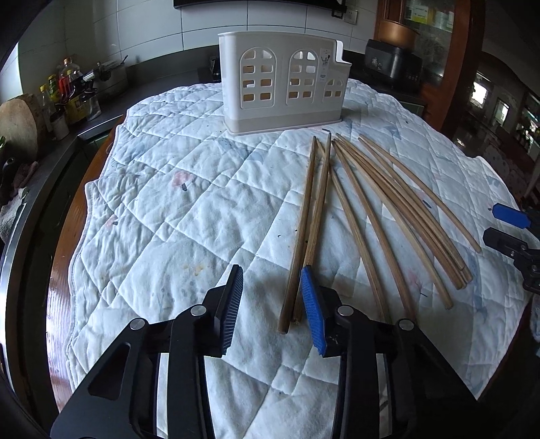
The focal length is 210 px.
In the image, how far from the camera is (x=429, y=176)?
235 mm

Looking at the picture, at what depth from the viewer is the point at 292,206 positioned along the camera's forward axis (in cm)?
18.5

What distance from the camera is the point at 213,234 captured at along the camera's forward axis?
0.538 feet

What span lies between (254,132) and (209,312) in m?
0.248

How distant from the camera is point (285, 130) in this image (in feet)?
0.906

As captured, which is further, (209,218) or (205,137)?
(205,137)

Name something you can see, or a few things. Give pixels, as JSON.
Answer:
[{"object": "wooden table", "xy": [64, 236]}]

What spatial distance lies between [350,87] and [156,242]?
0.623 metres

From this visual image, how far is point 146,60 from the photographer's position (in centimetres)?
64.1

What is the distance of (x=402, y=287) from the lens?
0.130 metres

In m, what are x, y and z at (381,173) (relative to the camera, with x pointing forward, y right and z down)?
(0.217, 0.128, -0.053)

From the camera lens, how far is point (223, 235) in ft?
0.539

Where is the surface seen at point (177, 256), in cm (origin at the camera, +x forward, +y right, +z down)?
(15.0, -7.5, 3.0)

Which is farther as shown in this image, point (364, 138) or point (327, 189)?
point (364, 138)

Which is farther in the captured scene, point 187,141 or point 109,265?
point 187,141

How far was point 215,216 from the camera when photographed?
0.175 meters

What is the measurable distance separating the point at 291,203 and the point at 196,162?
4.86 inches

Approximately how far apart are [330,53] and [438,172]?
0.240 metres
